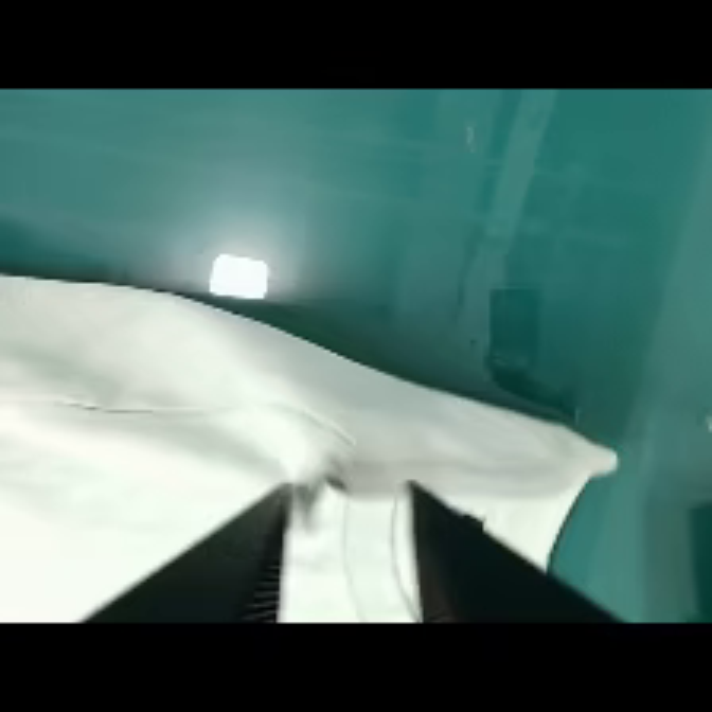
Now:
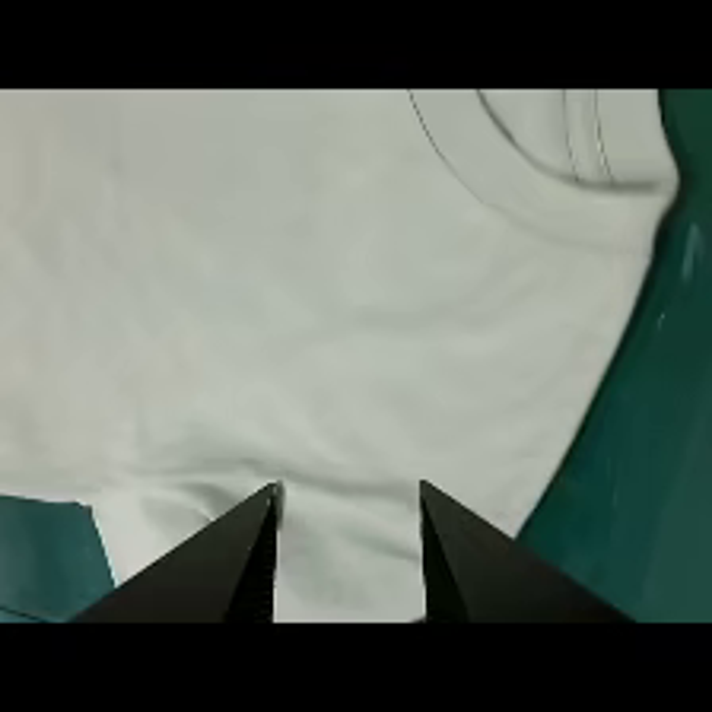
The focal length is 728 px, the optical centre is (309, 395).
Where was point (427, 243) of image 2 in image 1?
out of view
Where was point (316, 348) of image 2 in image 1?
out of view
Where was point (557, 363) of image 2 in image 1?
out of view
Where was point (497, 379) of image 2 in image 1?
out of view
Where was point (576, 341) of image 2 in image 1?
out of view
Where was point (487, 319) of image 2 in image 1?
out of view
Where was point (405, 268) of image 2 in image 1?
out of view
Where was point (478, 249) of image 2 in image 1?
out of view
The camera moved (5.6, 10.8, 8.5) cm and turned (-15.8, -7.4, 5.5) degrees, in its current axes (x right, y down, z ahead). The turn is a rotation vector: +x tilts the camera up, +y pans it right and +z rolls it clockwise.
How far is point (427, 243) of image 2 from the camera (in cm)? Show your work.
Same point in image 1: out of view, so can't triangulate
Depth ≈ 28.1 cm
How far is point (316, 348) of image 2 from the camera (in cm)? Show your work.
Same point in image 1: out of view, so can't triangulate
Depth ≈ 31.1 cm
